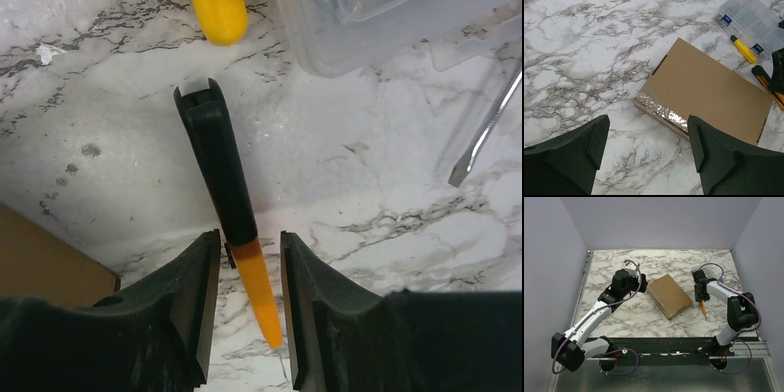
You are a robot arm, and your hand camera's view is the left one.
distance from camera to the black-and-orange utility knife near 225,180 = 12.7 centimetres
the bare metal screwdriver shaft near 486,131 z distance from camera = 16.4 centimetres
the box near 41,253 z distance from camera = 13.5 centimetres
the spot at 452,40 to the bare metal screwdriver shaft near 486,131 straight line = 5.0 centimetres
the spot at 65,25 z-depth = 11.1 centimetres
